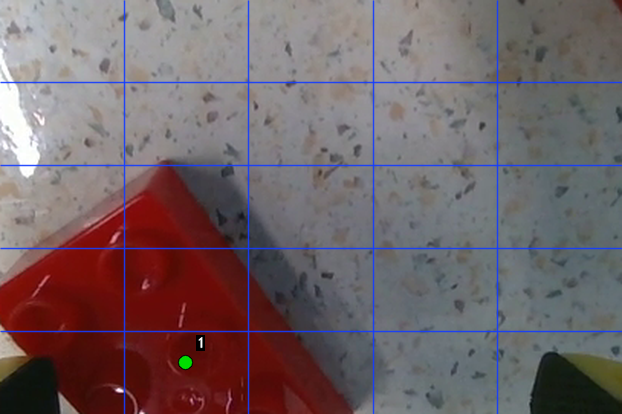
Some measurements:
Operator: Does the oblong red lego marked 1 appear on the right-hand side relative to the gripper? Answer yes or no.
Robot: No
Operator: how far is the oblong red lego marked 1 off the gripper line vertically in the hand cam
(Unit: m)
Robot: Up: 0.004 meters
